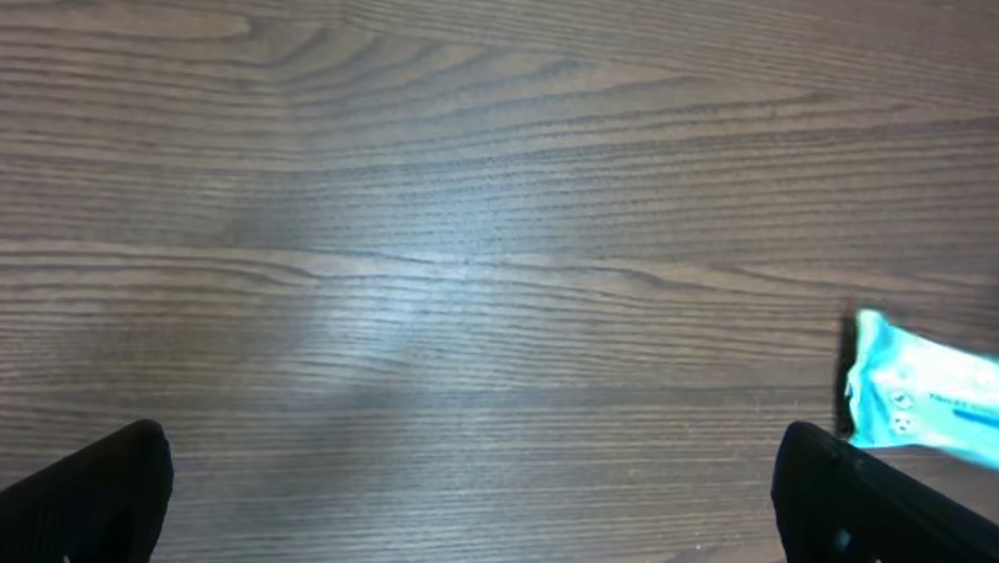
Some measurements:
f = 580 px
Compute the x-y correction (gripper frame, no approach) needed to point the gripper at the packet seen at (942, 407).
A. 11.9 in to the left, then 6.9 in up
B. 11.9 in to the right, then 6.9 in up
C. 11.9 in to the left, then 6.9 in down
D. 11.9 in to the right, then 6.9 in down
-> D
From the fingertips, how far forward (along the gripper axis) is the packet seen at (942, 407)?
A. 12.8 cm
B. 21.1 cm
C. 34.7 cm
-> B
